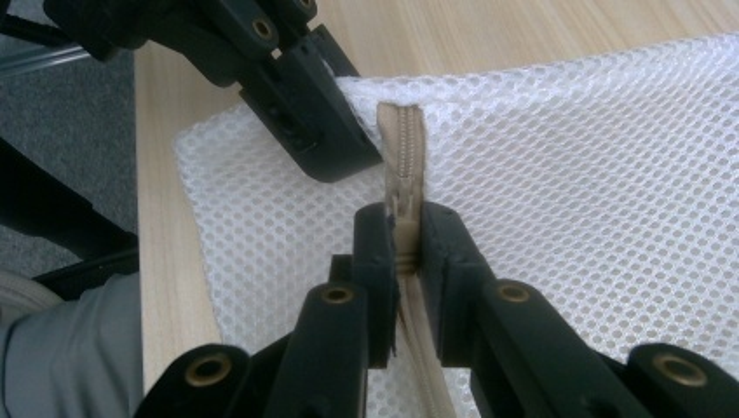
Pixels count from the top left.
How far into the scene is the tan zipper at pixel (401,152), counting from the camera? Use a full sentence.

The tan zipper at pixel (401,152) lies at roughly 3.8in from the camera.

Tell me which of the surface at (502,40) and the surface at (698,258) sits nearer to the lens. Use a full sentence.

From the camera's viewpoint, the closer of the surface at (502,40) and the surface at (698,258) is the surface at (698,258).

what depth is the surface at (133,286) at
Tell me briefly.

The camera is separated from the surface at (133,286) by 8.8in.

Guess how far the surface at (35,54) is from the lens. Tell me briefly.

The camera depth at the surface at (35,54) is 42.6in.

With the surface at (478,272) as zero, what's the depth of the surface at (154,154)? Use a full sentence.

With the surface at (478,272) set to zero depth, the surface at (154,154) sits at 4.1in.

